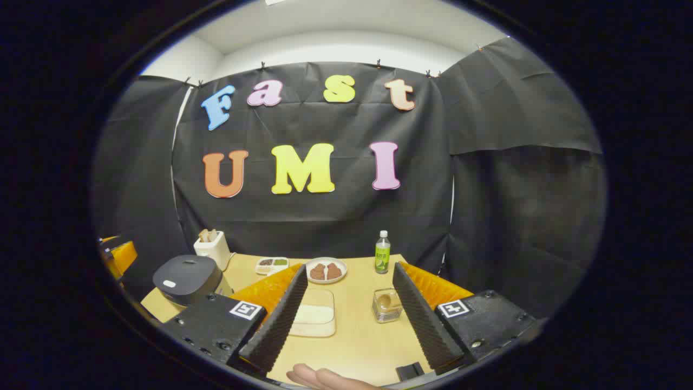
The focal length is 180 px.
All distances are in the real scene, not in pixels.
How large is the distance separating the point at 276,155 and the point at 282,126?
203 mm

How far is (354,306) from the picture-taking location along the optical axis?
0.482 m

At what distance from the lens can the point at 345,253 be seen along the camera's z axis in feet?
3.292

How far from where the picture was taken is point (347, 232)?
3.245 ft

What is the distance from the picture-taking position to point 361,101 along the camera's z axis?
933 mm

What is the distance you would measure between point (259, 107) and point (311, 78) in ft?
1.329

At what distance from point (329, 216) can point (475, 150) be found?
947mm

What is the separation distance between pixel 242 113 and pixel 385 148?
36.71 inches

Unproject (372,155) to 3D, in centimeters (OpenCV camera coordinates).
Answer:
(14.8, -29.2, 96.3)

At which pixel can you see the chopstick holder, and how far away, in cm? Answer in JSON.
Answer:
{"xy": [386, 306], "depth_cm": 38.6}

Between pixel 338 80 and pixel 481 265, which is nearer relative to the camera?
pixel 481 265

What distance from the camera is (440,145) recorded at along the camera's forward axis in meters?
0.952

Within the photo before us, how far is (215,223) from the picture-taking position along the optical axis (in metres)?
0.777

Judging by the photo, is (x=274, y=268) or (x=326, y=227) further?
(x=326, y=227)

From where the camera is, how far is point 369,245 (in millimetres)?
1008

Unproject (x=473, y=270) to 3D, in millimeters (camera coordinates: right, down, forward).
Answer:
(769, 486, 757)

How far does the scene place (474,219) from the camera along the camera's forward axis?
799 millimetres

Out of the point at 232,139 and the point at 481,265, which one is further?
the point at 232,139
